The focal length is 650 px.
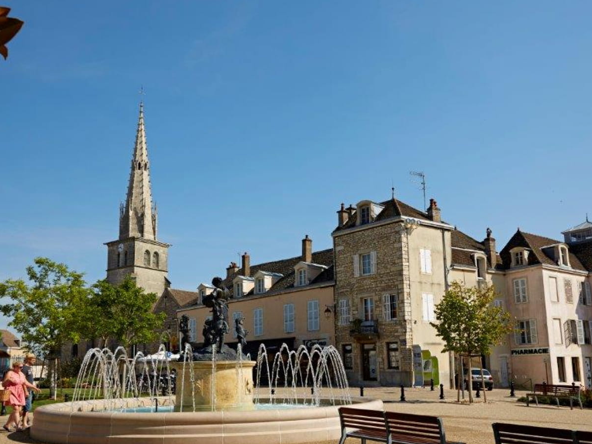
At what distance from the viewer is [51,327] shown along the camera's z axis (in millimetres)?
28081

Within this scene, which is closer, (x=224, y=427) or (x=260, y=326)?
(x=224, y=427)

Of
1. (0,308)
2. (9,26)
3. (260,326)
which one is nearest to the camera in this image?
(9,26)

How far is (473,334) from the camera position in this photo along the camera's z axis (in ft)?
82.0

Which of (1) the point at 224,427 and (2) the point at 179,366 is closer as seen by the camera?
(1) the point at 224,427

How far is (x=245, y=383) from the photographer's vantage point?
1446 cm

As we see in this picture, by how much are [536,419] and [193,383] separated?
29.0ft

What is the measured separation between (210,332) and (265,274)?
29.3m

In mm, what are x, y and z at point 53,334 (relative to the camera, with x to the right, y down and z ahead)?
(-10714, 4970, 28284)

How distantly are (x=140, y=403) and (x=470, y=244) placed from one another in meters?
28.4

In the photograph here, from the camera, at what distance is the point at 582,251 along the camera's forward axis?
4344cm

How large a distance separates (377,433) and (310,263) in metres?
32.6

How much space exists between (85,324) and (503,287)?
2500 centimetres

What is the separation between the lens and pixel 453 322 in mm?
25006

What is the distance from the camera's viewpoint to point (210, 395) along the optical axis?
14.1 meters

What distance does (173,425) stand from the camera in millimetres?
11240

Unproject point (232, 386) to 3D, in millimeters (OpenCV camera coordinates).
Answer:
(-1400, 3631, 14240)

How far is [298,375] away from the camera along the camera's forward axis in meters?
39.4

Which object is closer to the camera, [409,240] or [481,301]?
[481,301]

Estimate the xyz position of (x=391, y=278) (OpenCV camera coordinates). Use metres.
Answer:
(5.18, 3.08, 35.05)

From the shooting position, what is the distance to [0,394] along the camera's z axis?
13723mm

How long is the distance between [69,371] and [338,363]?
22802 mm

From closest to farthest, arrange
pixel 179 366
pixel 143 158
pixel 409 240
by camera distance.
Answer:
pixel 179 366 < pixel 409 240 < pixel 143 158
